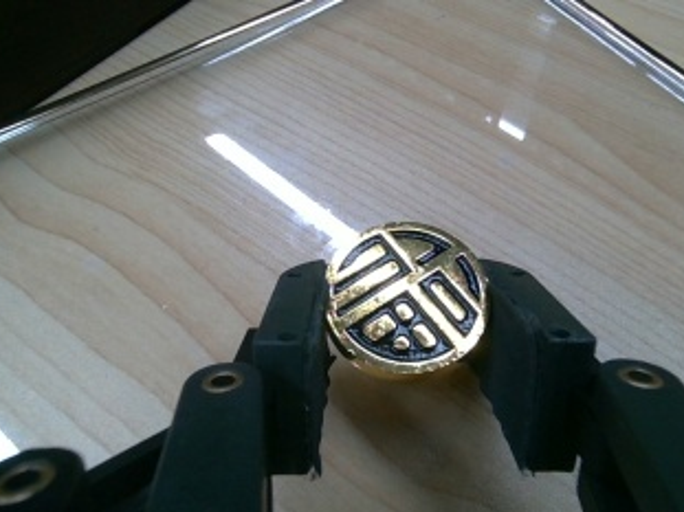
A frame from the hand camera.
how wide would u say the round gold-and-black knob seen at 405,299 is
29 millimetres

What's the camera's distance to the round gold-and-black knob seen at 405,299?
89 millimetres

